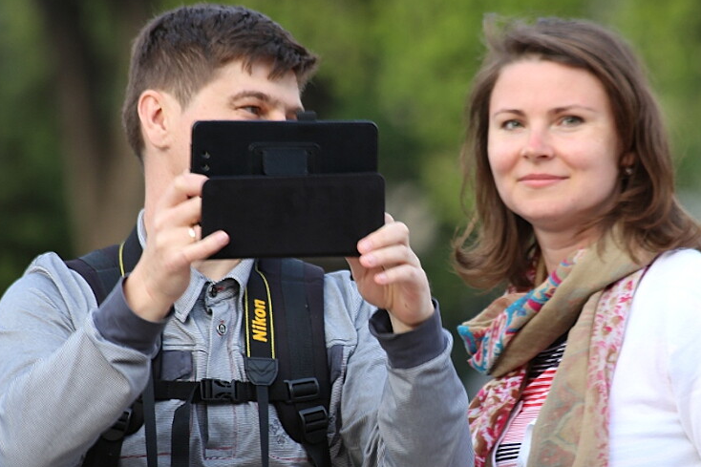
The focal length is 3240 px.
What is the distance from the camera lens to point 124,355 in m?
4.36

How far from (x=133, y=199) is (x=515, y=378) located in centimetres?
1337

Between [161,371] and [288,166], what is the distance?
1.51 ft

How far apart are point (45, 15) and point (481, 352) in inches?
571

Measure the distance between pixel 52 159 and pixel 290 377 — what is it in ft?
81.1

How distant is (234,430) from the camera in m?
4.75

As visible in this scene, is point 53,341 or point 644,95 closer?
point 53,341

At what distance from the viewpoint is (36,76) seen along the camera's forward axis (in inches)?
1141

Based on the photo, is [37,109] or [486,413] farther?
[37,109]

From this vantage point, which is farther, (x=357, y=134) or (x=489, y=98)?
(x=489, y=98)

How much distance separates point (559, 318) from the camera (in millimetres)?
5510

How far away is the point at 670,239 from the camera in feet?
18.0

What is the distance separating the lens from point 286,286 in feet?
16.6

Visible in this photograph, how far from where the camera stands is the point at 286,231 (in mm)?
4396

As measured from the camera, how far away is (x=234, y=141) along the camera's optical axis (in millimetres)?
4466

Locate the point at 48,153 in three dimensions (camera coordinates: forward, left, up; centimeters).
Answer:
(2934, 272, 72)

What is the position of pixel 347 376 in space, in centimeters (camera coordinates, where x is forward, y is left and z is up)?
(497, 1, -22)

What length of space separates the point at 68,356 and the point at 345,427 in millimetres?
628

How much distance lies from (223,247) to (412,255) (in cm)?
28

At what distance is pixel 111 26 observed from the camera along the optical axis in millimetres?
20476

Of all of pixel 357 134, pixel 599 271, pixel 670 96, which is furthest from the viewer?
pixel 670 96

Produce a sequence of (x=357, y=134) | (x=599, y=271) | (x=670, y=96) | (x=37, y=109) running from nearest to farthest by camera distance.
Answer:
(x=357, y=134), (x=599, y=271), (x=670, y=96), (x=37, y=109)

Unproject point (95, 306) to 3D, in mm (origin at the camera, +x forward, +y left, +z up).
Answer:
(4853, 381, -108)
